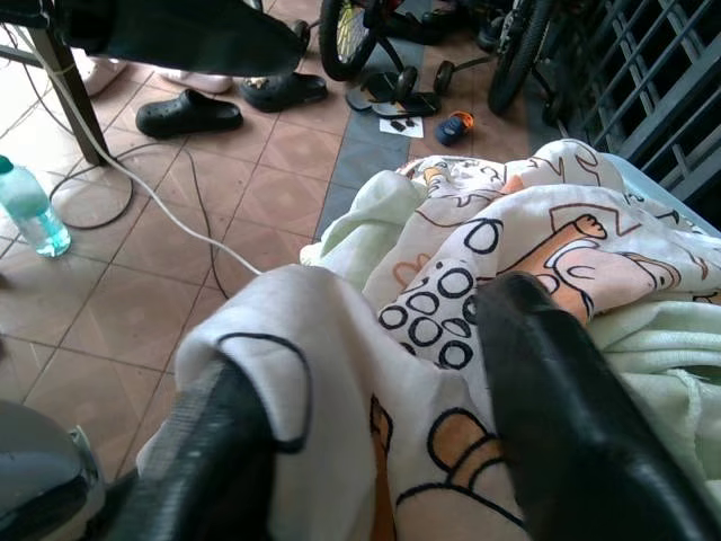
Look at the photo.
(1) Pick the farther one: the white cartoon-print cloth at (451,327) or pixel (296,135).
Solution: Probably pixel (296,135).
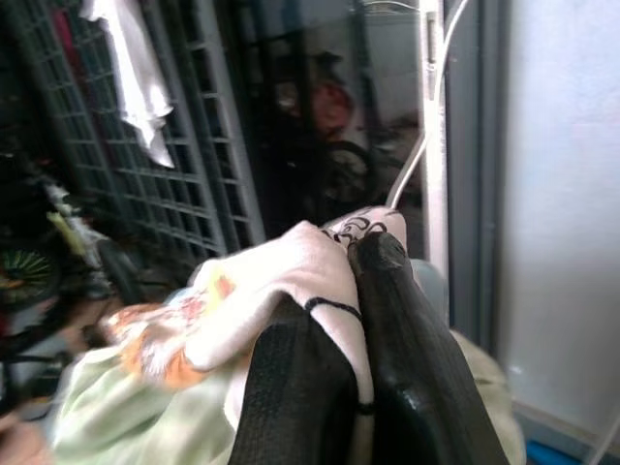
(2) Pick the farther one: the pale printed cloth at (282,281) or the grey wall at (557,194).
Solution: Probably the grey wall.
